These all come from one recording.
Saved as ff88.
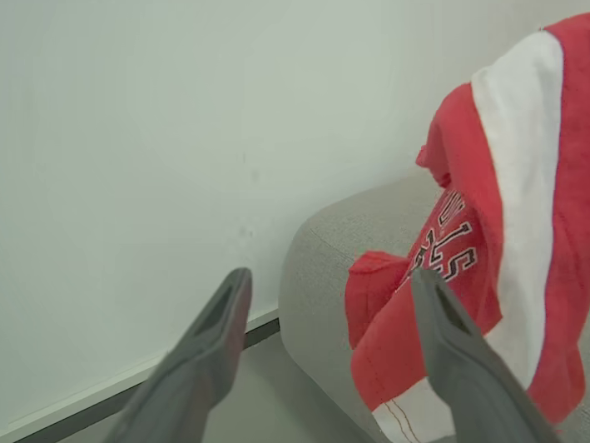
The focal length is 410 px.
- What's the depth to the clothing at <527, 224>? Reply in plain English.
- Along the camera's viewing axis, the clothing at <527, 224> is 16.0 cm out.
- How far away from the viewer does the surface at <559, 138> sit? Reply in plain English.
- The depth of the surface at <559, 138> is 16.5 cm.
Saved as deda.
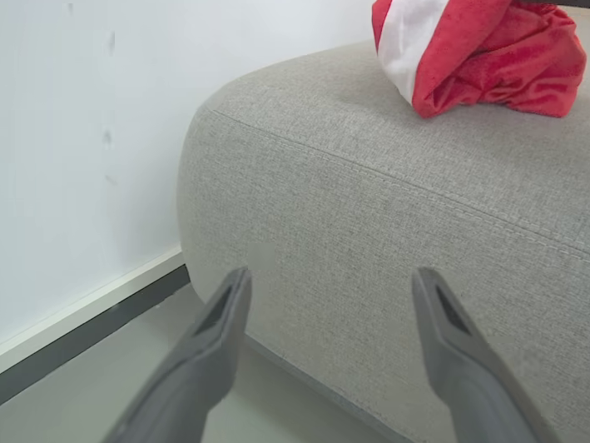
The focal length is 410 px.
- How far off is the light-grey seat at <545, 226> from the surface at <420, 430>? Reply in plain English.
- The distance of the surface at <420, 430> from the light-grey seat at <545, 226> is about 18.8 cm.
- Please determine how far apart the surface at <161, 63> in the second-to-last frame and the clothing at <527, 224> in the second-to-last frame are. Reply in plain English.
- The distance of the surface at <161, 63> in the second-to-last frame from the clothing at <527, 224> in the second-to-last frame is about 48.0 cm.
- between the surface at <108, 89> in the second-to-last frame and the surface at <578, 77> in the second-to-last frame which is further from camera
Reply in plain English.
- Between the surface at <108, 89> in the second-to-last frame and the surface at <578, 77> in the second-to-last frame, the object deeper in the scene is the surface at <108, 89> in the second-to-last frame.
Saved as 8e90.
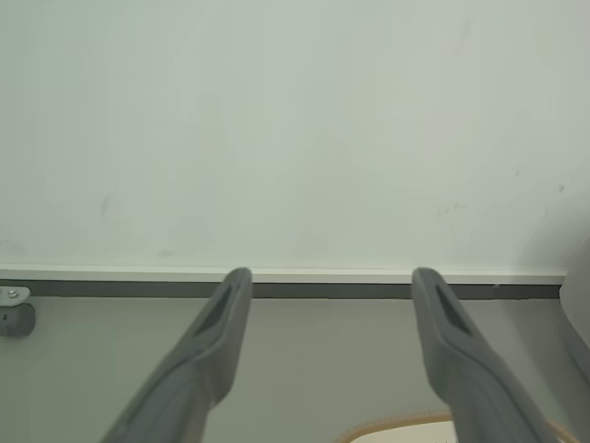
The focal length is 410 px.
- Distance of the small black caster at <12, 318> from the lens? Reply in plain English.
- From where the picture was taken, the small black caster at <12, 318> is about 63.7 cm away.
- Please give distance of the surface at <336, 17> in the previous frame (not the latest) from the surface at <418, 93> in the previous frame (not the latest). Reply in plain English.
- A straight line from the surface at <336, 17> in the previous frame (not the latest) to the surface at <418, 93> in the previous frame (not the latest) would be 47.9 cm long.
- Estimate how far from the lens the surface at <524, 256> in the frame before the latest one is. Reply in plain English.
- Along the camera's viewing axis, the surface at <524, 256> in the frame before the latest one is 23.4 cm out.
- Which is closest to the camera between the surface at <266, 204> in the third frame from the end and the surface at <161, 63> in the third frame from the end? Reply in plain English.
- Comparing the surface at <266, 204> in the third frame from the end and the surface at <161, 63> in the third frame from the end, the smaller distance from the camera belongs to the surface at <161, 63> in the third frame from the end.
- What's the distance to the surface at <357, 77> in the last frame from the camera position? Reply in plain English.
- From where the picture was taken, the surface at <357, 77> in the last frame is about 57.5 cm away.
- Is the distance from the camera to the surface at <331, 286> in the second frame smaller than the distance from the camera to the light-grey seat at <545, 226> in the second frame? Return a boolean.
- false
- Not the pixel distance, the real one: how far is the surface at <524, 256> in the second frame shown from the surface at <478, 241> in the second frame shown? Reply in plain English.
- The direct distance between the surface at <524, 256> in the second frame shown and the surface at <478, 241> in the second frame shown works out to 2.8 cm.
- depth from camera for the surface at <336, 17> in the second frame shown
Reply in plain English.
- In camera coordinates, the surface at <336, 17> in the second frame shown has a depth of 69.8 cm.
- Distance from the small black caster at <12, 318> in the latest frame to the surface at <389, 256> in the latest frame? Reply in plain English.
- From the surface at <389, 256> in the latest frame to the small black caster at <12, 318> in the latest frame it is 62.2 cm.
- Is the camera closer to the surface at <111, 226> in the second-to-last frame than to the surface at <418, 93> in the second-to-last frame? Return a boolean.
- false
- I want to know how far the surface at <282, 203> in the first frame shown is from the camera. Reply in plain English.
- The depth at the surface at <282, 203> in the first frame shown is 71.3 cm.
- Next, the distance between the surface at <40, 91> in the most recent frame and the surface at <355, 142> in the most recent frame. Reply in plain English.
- The estimated distance from the surface at <355, 142> in the most recent frame to the surface at <40, 91> in the most recent frame is 43.8 cm.
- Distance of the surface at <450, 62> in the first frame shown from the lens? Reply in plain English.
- The camera is separated from the surface at <450, 62> in the first frame shown by 83.1 cm.
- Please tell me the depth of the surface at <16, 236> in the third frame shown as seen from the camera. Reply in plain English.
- The distance from the camera to the surface at <16, 236> in the third frame shown comes out to 69.7 cm.
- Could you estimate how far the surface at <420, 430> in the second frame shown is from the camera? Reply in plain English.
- By my estimate, the surface at <420, 430> in the second frame shown is 30.4 cm from the camera.
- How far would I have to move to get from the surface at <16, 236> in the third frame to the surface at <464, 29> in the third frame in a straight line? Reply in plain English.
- A straight line from the surface at <16, 236> in the third frame to the surface at <464, 29> in the third frame would be 75.5 cm long.
